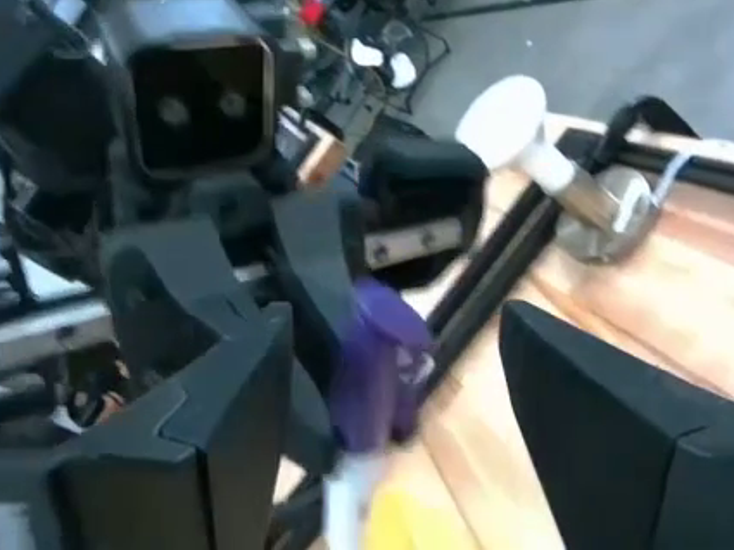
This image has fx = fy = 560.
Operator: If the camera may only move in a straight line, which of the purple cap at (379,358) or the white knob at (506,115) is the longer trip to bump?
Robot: The white knob.
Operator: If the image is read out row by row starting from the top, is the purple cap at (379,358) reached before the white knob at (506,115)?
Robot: No.
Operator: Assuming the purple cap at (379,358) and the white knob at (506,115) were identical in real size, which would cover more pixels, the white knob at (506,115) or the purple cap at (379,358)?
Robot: The purple cap.
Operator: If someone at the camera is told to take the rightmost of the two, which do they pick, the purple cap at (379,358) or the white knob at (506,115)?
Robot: The white knob.
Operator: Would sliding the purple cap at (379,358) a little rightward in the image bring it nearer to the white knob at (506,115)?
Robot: Yes.
